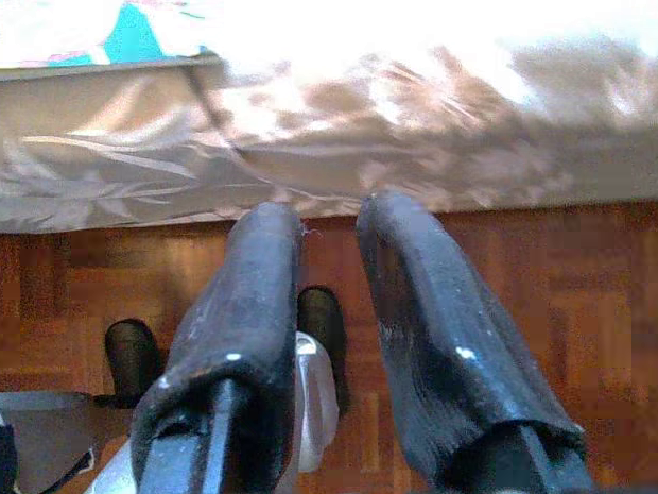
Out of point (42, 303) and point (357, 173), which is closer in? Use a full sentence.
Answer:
In the comparison between point (42, 303) and point (357, 173), the closer to the camera is point (357, 173).
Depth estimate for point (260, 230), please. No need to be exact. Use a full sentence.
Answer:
Looking through the camera, point (260, 230) is about 8 centimetres away.
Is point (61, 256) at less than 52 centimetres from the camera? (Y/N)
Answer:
N
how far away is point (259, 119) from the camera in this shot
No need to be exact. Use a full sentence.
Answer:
The distance between the lens and point (259, 119) is 31 centimetres.
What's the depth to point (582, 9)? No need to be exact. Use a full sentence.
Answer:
From where the picture was taken, point (582, 9) is about 29 centimetres away.
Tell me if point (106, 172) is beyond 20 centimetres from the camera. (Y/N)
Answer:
Y
